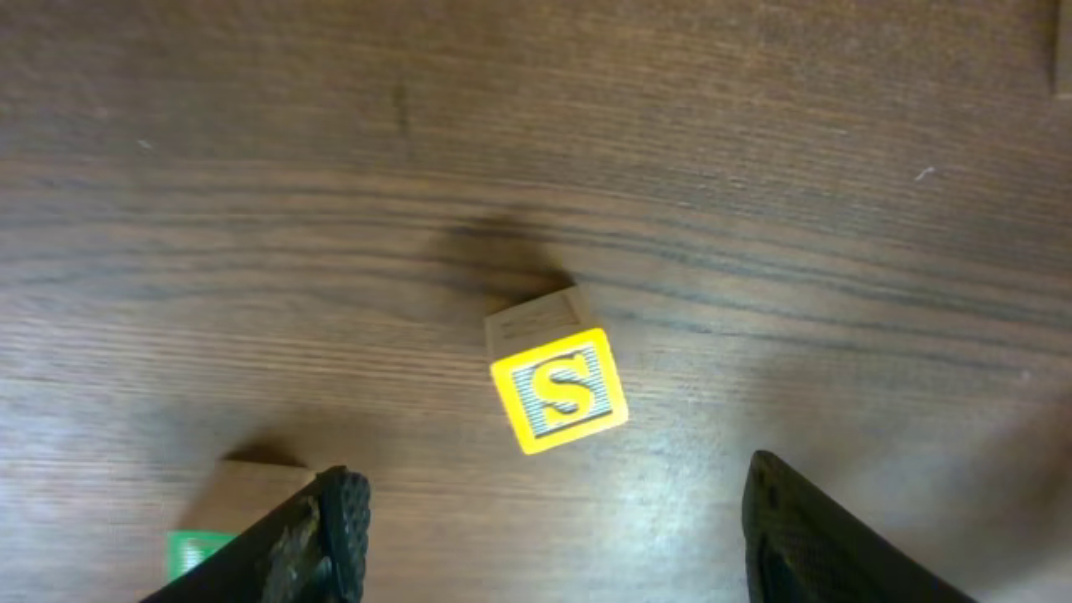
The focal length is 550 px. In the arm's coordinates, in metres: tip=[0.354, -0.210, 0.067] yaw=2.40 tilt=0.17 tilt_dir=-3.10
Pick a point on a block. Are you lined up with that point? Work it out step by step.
Block: pixel (548, 344)
Spot straight below the gripper: (511, 377)
Offset right in the image ~ 0.010 m
Offset up in the image ~ 0.008 m
Image right, in the arm's axes = (cos(yaw), sin(yaw)) = (cos(2.40), sin(2.40)) = (-0.737, 0.675)
Image up, in the arm's axes = (-sin(yaw), cos(yaw)) = (-0.675, -0.737)
Move = offset right * image right + offset up * image up = 0.010 * (-0.737, 0.675) + 0.008 * (-0.675, -0.737) = (-0.013, 0.001) m
Goal = tip + move = (0.354, -0.210) + (-0.013, 0.001) = (0.341, -0.209) m
Length of the move = sqrt((-0.013)**2 + 0.001**2) = 0.013 m
Lined up (within 0.02 m)? 0.013 < 0.02, so yes
